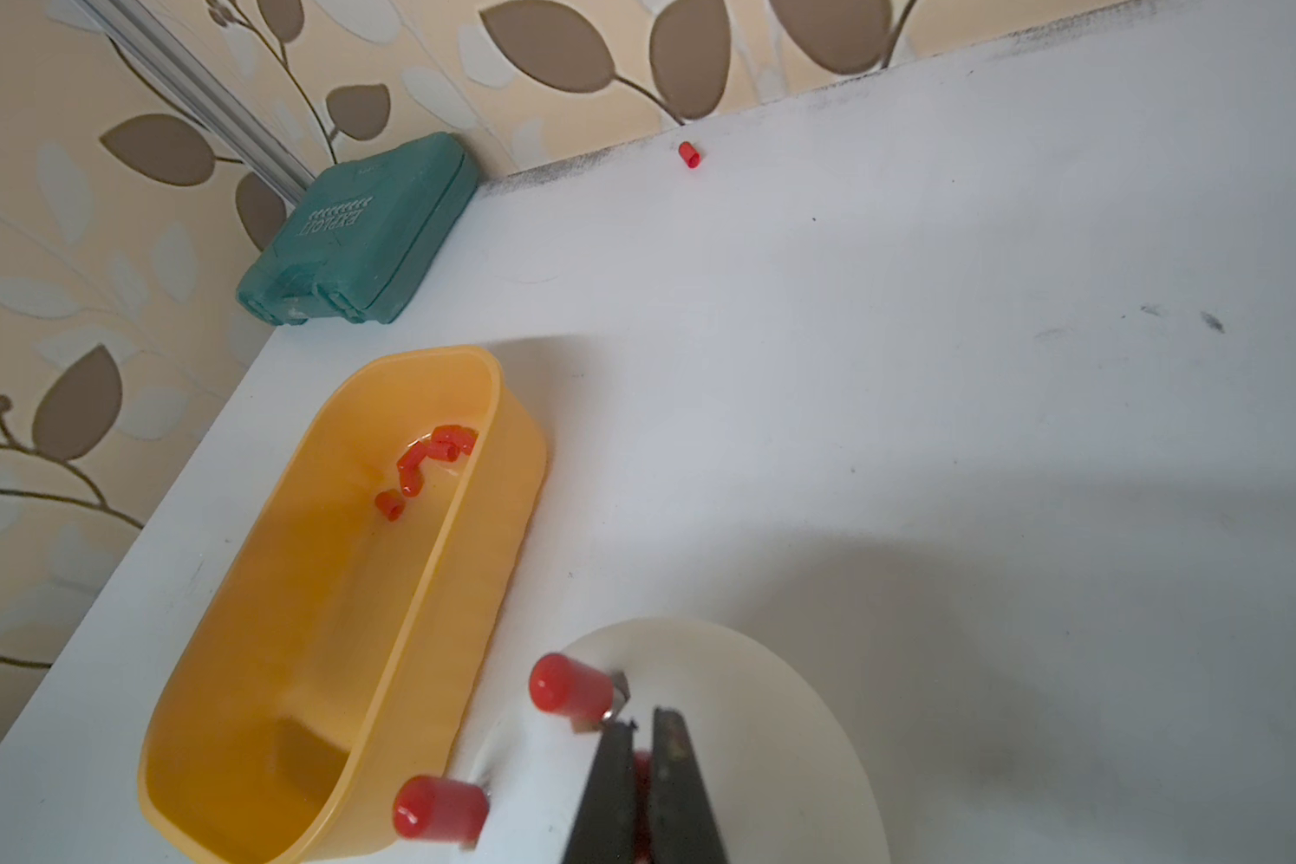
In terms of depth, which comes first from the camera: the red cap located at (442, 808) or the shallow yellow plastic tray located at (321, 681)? red cap
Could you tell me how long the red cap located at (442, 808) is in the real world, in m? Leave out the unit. 0.022
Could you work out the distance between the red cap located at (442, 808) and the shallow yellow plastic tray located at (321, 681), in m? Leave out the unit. 0.279
